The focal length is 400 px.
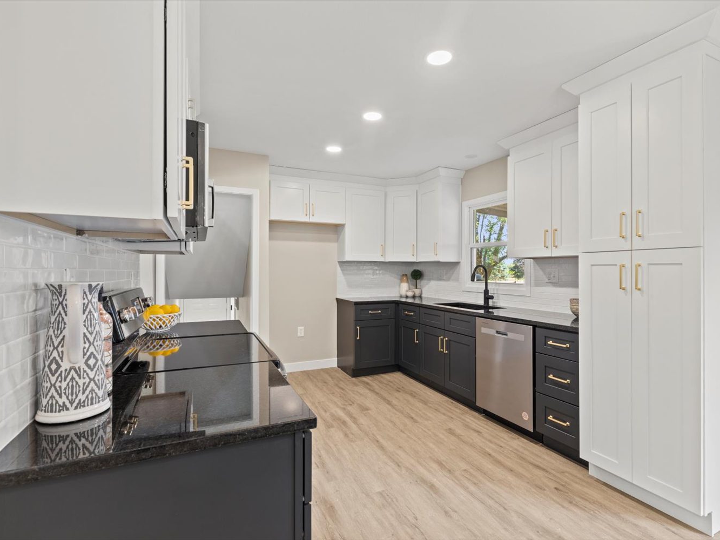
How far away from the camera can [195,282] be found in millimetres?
4056

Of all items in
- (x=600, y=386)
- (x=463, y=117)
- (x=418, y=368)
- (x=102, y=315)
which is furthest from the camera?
(x=418, y=368)

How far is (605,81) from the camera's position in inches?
87.2

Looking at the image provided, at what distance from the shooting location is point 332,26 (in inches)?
75.6

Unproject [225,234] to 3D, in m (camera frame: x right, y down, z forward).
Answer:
(-1.29, -0.35, 3.94)

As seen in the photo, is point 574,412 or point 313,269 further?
point 313,269

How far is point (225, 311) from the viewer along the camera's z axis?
169 inches

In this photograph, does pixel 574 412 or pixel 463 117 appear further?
pixel 463 117

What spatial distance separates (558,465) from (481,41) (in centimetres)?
251

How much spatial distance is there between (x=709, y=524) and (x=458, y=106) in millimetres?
2676

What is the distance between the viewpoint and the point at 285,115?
3002 millimetres

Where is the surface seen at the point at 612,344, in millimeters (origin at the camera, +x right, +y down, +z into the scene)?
(1393, 410, 2170)

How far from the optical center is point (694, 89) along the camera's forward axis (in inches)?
71.5

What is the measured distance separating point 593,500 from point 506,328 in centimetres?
122

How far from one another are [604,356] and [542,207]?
1.33 metres

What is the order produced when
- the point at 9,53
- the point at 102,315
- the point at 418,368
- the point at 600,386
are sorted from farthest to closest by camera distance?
the point at 418,368 > the point at 600,386 > the point at 102,315 > the point at 9,53

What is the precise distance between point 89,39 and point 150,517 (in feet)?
3.24

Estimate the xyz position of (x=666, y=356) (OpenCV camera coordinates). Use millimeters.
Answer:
(1509, 424, 1925)

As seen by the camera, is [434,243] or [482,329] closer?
[482,329]

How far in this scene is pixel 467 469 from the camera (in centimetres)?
246

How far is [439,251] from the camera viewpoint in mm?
4478

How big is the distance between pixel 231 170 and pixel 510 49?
2.72 metres

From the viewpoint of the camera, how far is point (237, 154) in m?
3.92
